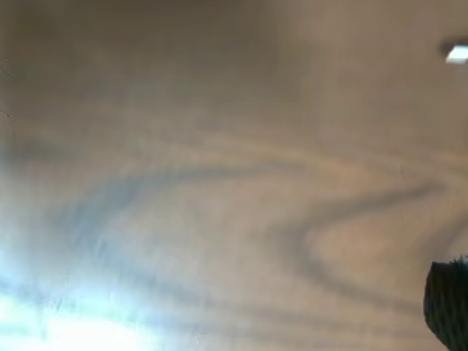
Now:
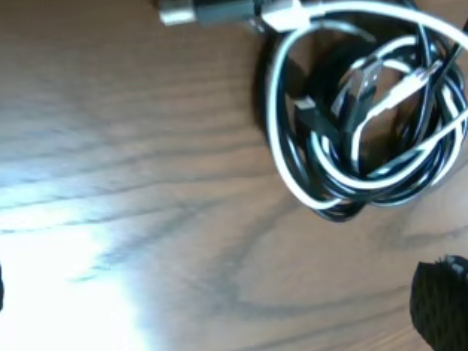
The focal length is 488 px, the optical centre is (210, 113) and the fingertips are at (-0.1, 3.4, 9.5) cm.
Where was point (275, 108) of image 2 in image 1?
out of view
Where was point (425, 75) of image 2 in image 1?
out of view
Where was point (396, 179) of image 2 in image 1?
out of view
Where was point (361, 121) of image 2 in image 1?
out of view
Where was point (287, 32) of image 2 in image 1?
out of view
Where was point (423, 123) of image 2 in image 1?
out of view
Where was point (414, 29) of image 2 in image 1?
out of view
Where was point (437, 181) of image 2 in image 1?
out of view
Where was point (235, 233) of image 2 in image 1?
[451, 217]
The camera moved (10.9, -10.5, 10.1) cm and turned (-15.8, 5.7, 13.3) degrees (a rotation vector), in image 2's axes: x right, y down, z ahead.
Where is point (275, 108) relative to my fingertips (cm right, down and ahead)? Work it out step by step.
In image 1: out of view, so can't triangulate
Depth ≈ 19.2 cm
Right of the camera = (x − centre x) × depth / focal length = (275 − 210) × 19.2 / 488 = 2.6 cm
Down from the camera = (y − centre y) × depth / focal length = (108 − 113) × 19.2 / 488 = -0.2 cm
From the fingertips = (right, down, depth) − fingertips = (2.6, -0.2, 19.2) − (-0.1, 3.4, 9.5) = (2.7, -3.6, 9.7) cm
Between the fingers? no
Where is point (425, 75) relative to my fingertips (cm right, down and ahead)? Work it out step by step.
In image 1: out of view, so can't triangulate
Depth ≈ 20.7 cm
Right of the camera = (x − centre x) × depth / focal length = (425 − 210) × 20.7 / 488 = 9.1 cm
Down from the camera = (y − centre y) × depth / focal length = (75 − 113) × 20.7 / 488 = -1.6 cm
From the fingertips = (right, down, depth) − fingertips = (9.1, -1.6, 20.7) − (-0.1, 3.4, 9.5) = (9.2, -5.0, 11.2) cm
Between the fingers? no
